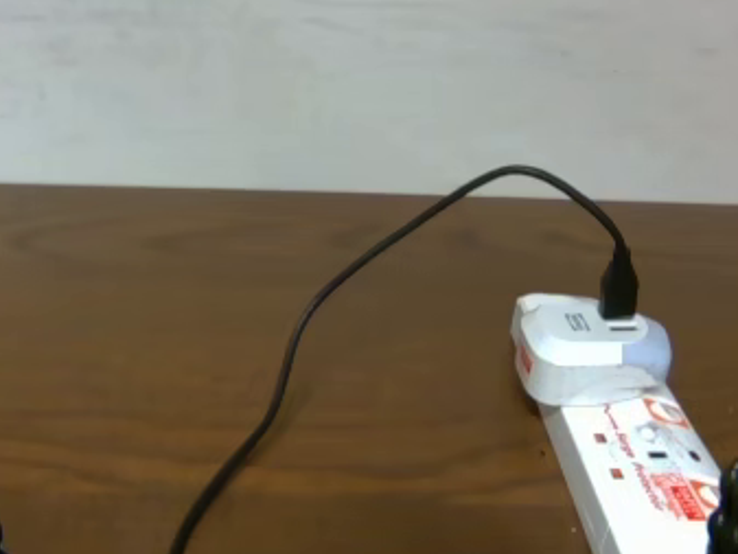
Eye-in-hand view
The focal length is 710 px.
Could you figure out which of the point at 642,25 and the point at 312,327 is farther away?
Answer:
the point at 642,25
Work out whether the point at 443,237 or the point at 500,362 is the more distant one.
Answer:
the point at 443,237
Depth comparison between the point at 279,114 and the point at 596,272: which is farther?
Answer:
the point at 279,114
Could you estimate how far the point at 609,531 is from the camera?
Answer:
0.270 m
